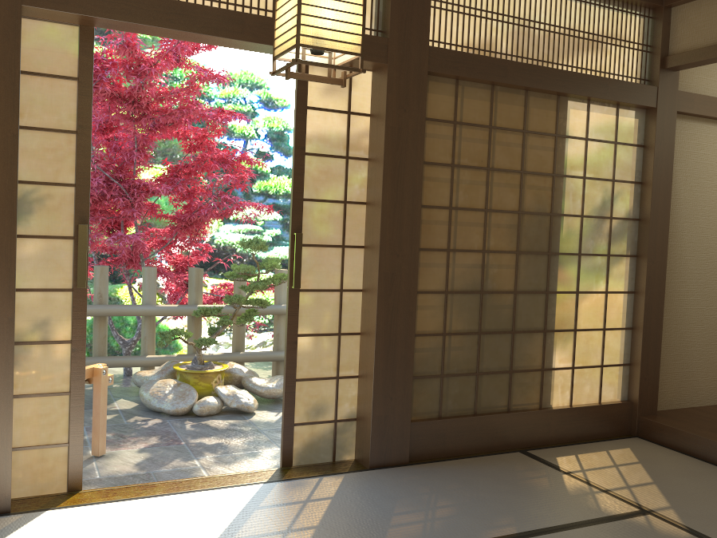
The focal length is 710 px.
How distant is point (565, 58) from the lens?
4.46 meters

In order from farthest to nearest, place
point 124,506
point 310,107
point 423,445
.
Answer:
point 423,445 → point 310,107 → point 124,506

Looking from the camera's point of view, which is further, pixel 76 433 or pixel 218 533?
pixel 76 433

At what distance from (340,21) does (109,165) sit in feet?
15.8

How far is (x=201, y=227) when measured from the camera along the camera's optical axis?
681 cm

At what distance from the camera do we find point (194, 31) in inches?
132

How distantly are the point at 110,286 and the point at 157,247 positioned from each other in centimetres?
270

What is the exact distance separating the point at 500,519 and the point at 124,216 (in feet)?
14.6

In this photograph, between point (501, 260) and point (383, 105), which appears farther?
point (501, 260)

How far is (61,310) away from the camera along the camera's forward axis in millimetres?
3385

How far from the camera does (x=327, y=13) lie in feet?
6.93

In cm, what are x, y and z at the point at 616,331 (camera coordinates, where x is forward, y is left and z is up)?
(482, -176, -43)

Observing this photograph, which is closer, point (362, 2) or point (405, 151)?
point (362, 2)

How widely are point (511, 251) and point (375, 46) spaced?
151 centimetres

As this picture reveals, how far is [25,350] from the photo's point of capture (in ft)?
10.9

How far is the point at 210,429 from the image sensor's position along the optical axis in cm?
493

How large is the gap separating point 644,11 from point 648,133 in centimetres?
81

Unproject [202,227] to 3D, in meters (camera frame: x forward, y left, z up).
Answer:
(7.09, 1.56, 0.41)

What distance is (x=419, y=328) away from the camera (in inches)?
163

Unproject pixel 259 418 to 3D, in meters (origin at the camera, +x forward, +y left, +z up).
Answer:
(5.24, 0.73, -1.10)

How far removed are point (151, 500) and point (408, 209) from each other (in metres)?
1.99

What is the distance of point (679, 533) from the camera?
325 centimetres

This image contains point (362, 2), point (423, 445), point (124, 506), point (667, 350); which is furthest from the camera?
point (667, 350)
